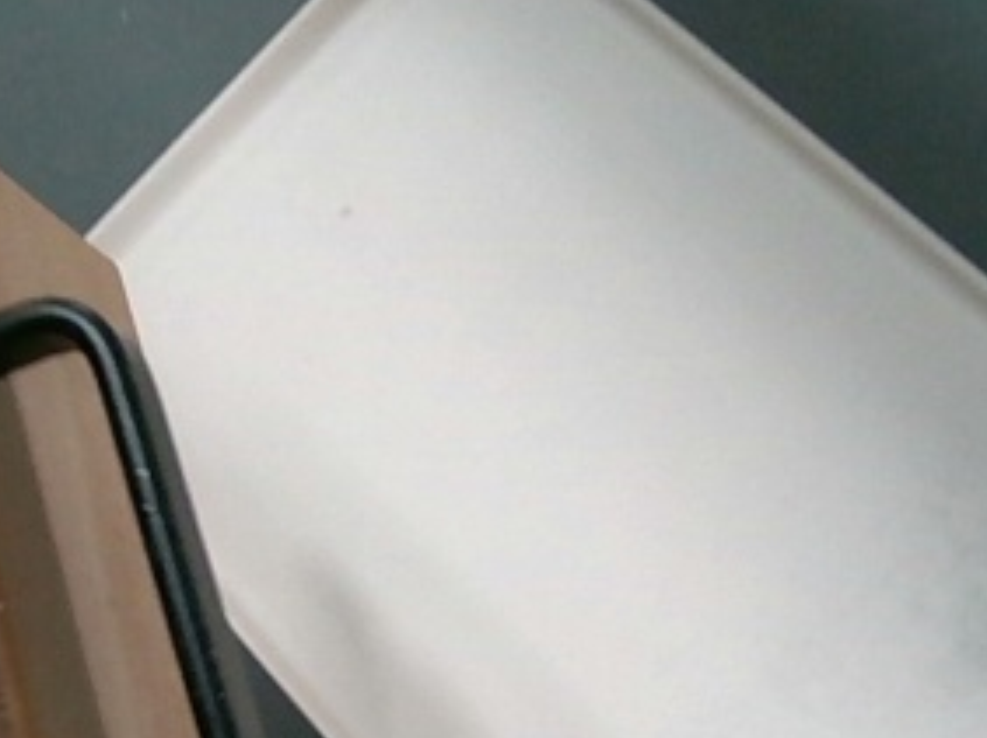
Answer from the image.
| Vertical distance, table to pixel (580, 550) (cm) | 0.0 |
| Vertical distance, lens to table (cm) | 47.4 |
